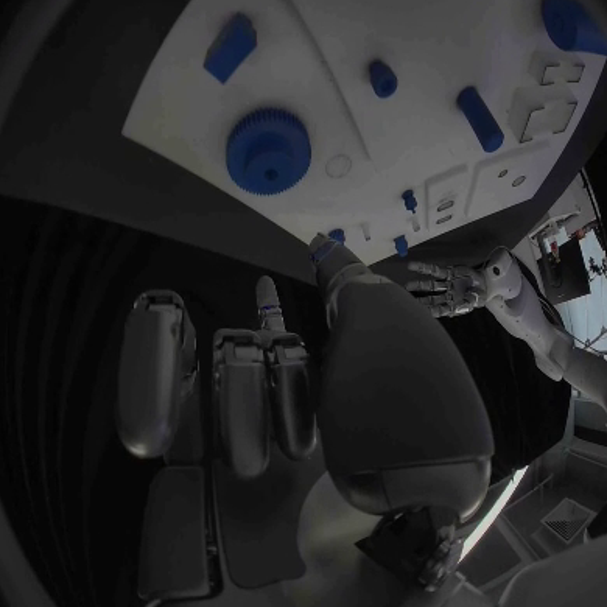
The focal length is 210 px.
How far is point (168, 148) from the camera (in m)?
0.106
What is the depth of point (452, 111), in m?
0.106
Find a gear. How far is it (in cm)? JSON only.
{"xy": [268, 148], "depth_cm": 11.5}
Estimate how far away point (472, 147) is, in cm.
15.4
